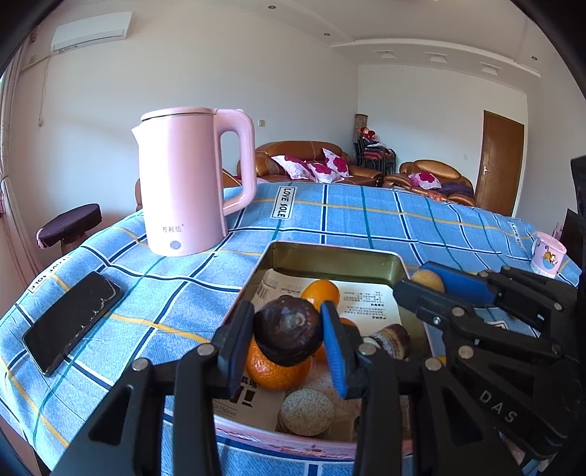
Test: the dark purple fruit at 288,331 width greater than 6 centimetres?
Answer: Nope
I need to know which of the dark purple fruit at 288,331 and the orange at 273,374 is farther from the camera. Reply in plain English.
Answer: Probably the orange.
